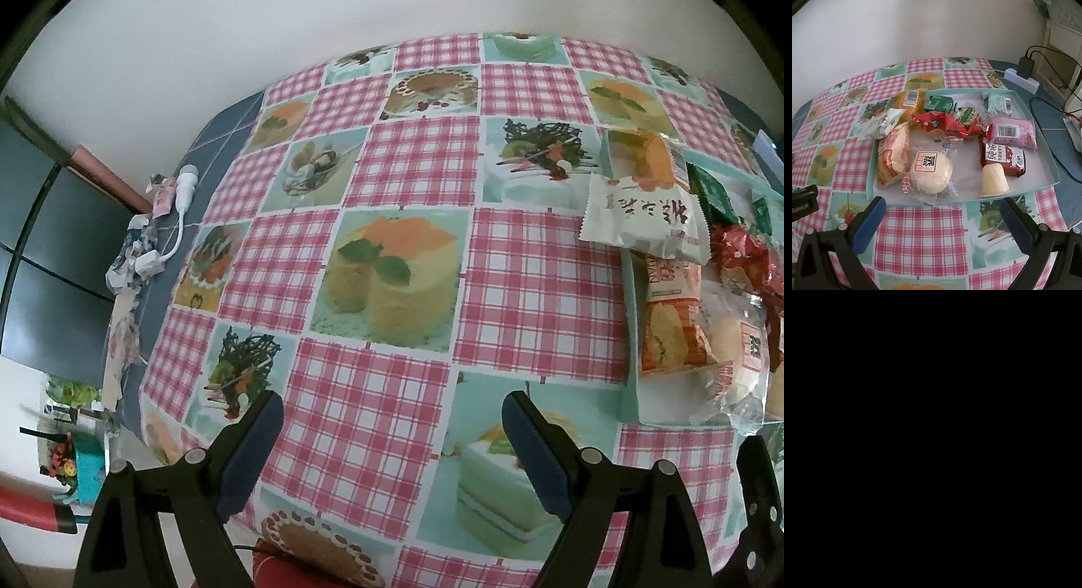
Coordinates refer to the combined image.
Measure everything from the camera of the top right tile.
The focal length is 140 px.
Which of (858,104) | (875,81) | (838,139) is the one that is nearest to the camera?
(838,139)

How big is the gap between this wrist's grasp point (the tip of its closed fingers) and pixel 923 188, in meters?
0.034

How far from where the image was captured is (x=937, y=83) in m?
0.358

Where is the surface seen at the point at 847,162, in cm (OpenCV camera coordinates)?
(-18.3, 3.2, 23.6)

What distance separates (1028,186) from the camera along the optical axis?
0.174m

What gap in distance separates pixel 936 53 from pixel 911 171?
19.36 inches

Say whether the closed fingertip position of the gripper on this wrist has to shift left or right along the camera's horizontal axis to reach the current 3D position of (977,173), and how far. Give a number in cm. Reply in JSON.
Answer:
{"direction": "right", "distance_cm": 5.6}

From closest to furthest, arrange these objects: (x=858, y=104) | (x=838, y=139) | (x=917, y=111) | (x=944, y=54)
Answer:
(x=917, y=111), (x=838, y=139), (x=858, y=104), (x=944, y=54)

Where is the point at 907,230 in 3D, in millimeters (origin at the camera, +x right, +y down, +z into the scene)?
(-41, 115, 157)

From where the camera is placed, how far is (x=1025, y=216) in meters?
0.064

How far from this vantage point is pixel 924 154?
0.169 meters

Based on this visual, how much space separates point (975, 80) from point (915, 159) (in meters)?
0.318

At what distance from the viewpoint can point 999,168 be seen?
0.157 m

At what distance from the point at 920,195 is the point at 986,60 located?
52.2cm

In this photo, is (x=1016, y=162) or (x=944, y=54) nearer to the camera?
(x=1016, y=162)

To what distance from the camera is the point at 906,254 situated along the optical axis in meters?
0.131

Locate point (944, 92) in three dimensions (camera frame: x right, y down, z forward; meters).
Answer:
(0.015, -0.117, 0.291)

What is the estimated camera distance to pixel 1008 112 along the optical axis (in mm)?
237

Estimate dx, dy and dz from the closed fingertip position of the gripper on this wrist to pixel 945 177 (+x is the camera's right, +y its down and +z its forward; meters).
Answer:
(0.004, -0.011, 0.027)

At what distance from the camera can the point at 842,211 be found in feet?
0.582

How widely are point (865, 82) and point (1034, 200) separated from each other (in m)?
0.585

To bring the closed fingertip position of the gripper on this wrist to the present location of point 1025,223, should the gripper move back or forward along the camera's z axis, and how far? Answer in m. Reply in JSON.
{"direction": "back", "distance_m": 0.066}

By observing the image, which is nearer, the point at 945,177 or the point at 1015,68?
the point at 945,177

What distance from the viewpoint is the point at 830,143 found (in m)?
0.277

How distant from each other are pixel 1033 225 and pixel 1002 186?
91mm

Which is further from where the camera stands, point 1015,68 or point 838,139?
point 1015,68

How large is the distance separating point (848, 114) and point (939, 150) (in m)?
0.322
